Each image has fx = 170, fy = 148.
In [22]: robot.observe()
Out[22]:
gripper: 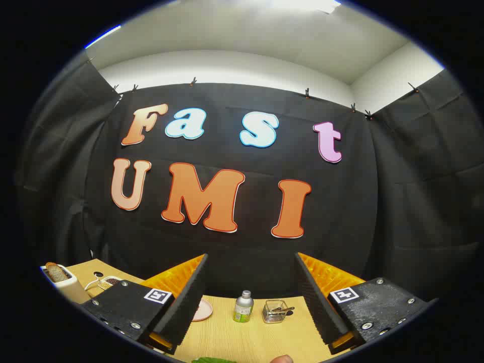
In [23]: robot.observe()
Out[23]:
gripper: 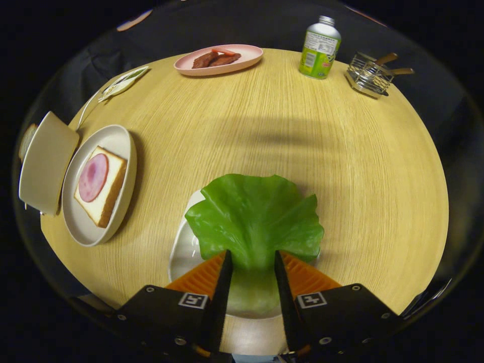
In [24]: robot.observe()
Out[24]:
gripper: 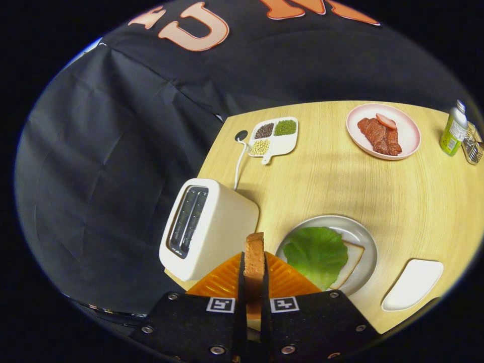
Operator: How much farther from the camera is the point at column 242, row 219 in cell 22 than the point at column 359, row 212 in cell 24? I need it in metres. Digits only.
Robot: 0.454
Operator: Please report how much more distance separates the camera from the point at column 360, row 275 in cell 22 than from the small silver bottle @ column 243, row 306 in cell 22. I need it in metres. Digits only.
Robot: 0.278
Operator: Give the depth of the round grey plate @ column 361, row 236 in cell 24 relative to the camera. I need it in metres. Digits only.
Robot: 0.223
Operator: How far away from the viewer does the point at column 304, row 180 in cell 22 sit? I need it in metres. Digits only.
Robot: 0.776
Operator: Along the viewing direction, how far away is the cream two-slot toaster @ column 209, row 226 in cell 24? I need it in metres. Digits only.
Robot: 0.246
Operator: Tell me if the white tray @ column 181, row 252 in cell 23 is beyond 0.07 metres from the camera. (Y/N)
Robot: Y.
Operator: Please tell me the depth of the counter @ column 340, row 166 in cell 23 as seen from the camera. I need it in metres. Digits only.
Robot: 0.171
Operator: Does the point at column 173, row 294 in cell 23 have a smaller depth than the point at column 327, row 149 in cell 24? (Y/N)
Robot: Y.
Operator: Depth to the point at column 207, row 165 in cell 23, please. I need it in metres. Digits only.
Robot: 0.189
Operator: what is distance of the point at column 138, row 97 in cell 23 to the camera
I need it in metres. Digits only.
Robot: 0.270
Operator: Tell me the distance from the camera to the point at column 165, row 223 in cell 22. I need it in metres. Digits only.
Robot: 0.713
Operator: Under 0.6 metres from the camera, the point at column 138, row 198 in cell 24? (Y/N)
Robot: N.
